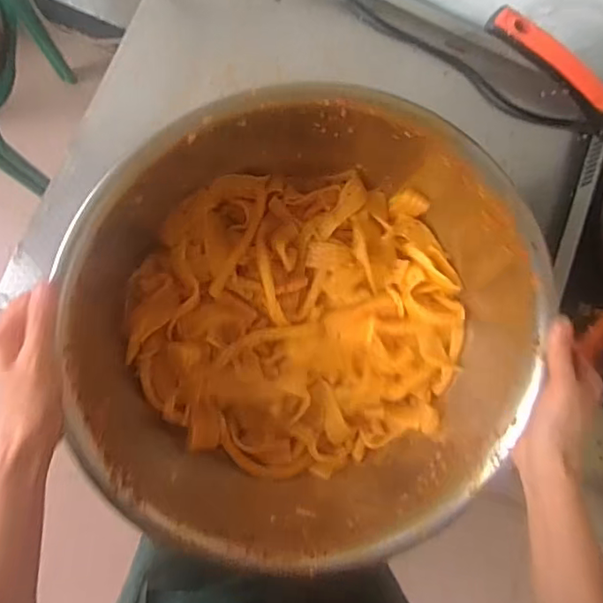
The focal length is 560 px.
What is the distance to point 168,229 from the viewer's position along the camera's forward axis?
0.52 meters

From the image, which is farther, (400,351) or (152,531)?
(400,351)

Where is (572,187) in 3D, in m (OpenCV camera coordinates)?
(0.360, -0.153, 0.737)

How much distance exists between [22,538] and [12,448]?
0.200ft

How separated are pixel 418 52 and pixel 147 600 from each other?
2.318ft

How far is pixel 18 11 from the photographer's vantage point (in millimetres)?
903

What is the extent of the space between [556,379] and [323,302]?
0.21 m

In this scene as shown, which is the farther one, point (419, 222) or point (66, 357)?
point (419, 222)

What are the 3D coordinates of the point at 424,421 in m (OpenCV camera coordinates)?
(0.122, 0.117, 0.563)

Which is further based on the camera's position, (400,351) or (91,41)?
(91,41)

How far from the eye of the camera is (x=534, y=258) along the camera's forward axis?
44.8cm

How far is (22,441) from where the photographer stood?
387mm

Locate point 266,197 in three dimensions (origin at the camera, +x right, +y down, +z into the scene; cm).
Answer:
(-3.4, -10.2, 53.9)

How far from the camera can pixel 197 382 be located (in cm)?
53.5

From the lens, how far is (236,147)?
1.695 feet

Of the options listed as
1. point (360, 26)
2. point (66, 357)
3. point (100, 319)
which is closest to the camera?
point (66, 357)

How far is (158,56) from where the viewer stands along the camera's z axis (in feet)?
2.28

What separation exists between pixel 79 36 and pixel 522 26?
1022 mm

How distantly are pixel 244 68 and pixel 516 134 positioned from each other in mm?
372

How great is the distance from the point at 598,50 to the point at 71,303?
2.164 feet

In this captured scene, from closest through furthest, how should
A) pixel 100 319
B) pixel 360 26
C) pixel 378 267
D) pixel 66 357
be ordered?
pixel 66 357, pixel 100 319, pixel 378 267, pixel 360 26

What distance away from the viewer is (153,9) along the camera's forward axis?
696 millimetres

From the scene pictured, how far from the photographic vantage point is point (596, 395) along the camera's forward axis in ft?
1.46
